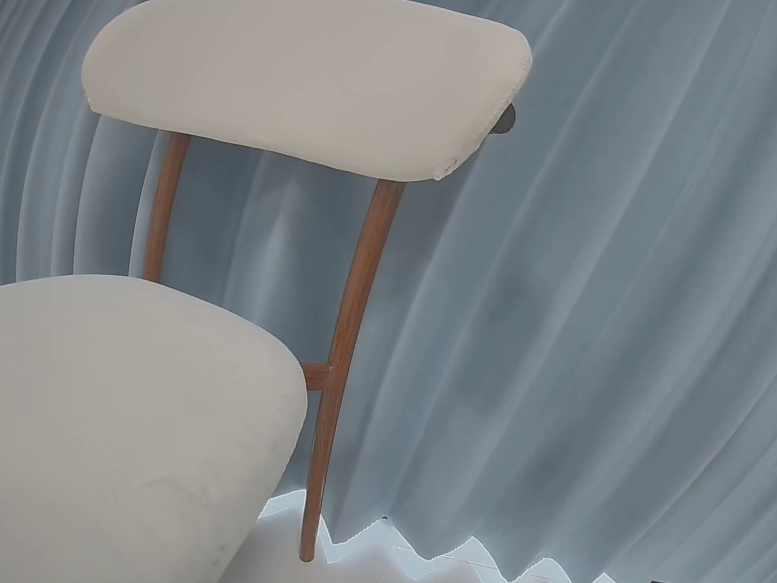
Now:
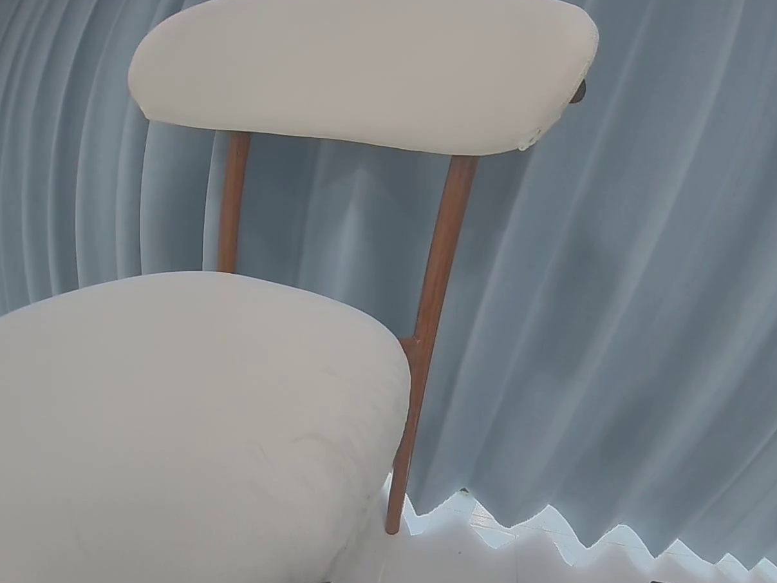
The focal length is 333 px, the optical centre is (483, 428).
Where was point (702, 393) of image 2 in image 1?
[628, 433]
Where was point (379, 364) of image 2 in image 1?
[265, 398]
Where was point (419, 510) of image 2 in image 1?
[335, 538]
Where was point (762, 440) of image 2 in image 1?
[688, 479]
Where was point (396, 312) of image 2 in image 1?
[316, 333]
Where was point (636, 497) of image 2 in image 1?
[561, 532]
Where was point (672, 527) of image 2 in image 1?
[596, 563]
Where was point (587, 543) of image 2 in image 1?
[510, 576]
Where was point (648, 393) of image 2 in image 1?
[574, 430]
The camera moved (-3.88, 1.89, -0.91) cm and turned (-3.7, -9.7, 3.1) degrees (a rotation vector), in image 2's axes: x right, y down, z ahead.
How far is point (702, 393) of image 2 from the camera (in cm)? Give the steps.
In image 1: (628, 433)
Lens distortion: too large to triangulate
Depth by eye: about 53.6 cm
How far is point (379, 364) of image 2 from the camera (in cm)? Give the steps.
In image 1: (265, 398)
Lens distortion: too large to triangulate
Depth by eye: about 23.1 cm
